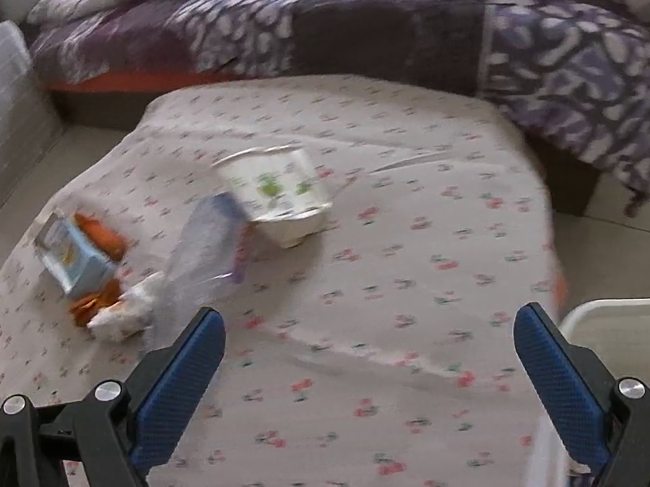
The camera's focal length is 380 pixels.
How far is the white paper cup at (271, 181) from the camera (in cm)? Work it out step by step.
Physical size: about 8.7 cm
Edges: (252, 147), (304, 237)
Size in the image = sqrt((304 - 252)^2 + (237 - 147)^2) = 104 px
Depth = focal length * physical size / size in the image = 380 * 8.7 / 104 = 31.8 cm
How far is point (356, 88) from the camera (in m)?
0.461
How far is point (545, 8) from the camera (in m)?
0.410
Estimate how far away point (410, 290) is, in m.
0.275
